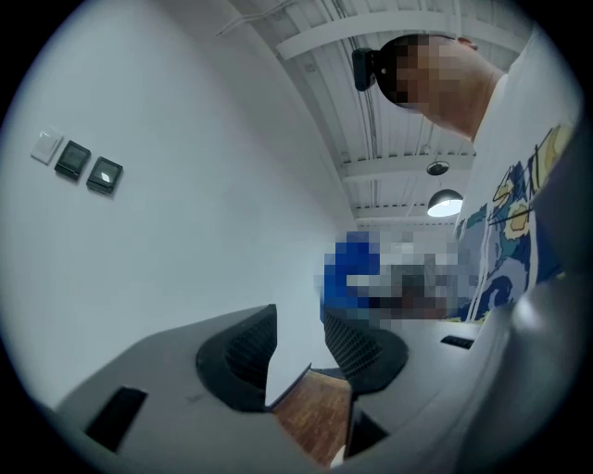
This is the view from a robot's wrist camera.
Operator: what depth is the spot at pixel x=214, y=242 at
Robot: 48.2 cm
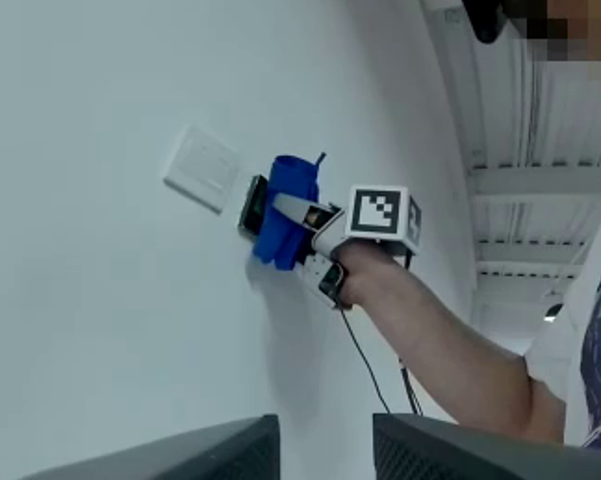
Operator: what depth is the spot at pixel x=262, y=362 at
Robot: 40.9 cm
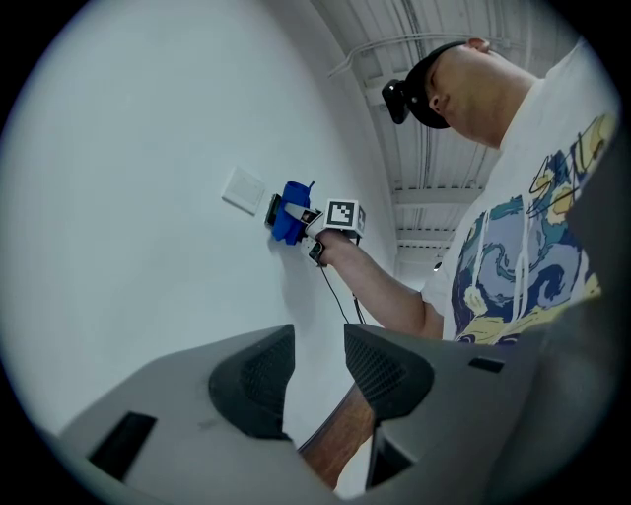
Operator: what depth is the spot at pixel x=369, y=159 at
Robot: 136.0 cm
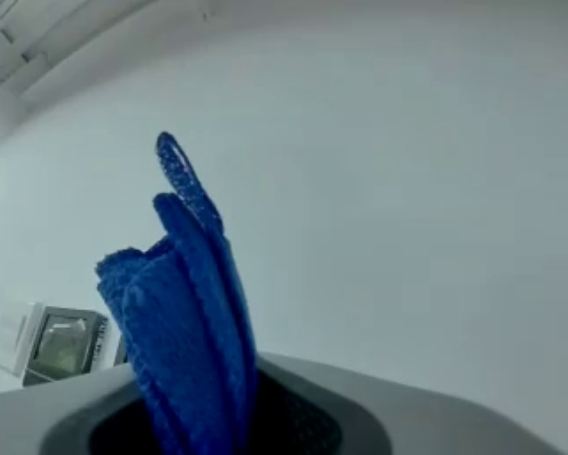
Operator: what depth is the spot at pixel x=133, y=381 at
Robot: 6.7 cm
